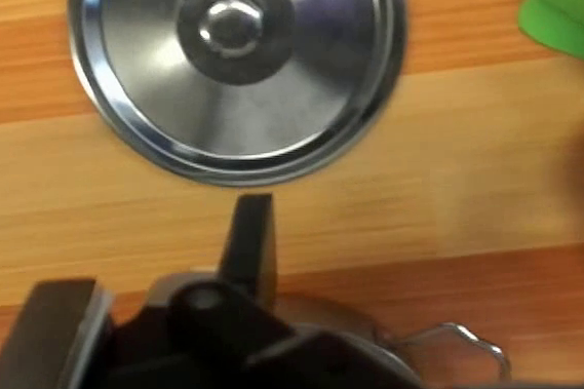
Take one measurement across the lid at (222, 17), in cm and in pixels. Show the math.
True size ≈ 9.9 cm
Edge pixels: (70, 27), (405, 5)
Apparent size = √((405 - 70)² + (27 - 5)²) = 336 px
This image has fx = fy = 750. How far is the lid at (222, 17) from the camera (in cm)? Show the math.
Depth = focal length × true size / apparent size = 750 × 9.9 / 336 = 22.1 cm
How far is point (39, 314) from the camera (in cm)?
10.4
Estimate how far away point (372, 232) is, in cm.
23.7
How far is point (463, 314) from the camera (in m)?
0.244
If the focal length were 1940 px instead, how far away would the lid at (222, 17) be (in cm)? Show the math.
Depth = focal length × true size / apparent size = 1940 × 9.9 / 336 = 57.2 cm
